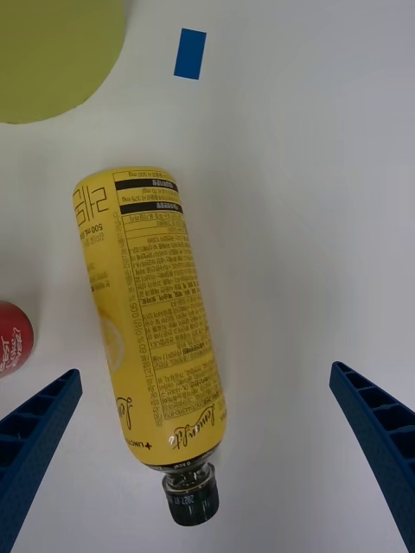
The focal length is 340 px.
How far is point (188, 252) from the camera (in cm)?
19.8
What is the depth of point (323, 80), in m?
0.258
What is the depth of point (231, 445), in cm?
23.9
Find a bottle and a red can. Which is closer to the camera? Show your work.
Bottle: pixel (166, 383), depth ≈ 17.6 cm
Red can: pixel (16, 334), depth ≈ 21.0 cm
Comparison: 17.6 < 21.0
Closer: bottle
